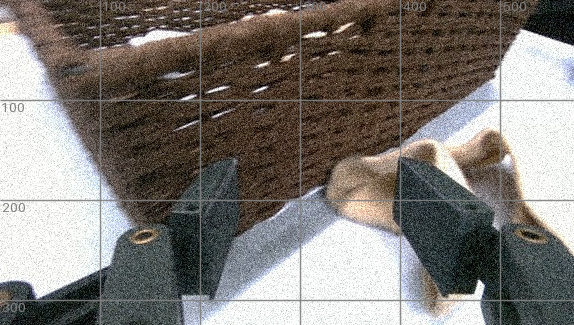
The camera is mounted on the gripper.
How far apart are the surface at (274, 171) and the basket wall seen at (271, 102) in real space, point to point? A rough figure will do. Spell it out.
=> Four centimetres
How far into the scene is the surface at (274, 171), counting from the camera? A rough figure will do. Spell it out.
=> Fifteen centimetres
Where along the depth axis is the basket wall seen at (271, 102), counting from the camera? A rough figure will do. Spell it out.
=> Twelve centimetres
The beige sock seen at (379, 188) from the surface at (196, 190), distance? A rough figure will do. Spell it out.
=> Fourteen centimetres
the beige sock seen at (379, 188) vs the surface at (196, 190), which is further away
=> The beige sock seen at (379, 188)
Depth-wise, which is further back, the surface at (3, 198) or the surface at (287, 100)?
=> The surface at (3, 198)
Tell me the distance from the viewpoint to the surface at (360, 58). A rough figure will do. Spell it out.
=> Fourteen centimetres
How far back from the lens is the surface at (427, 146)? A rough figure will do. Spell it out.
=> Fourteen centimetres
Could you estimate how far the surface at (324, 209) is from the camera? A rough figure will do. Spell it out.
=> Twenty centimetres
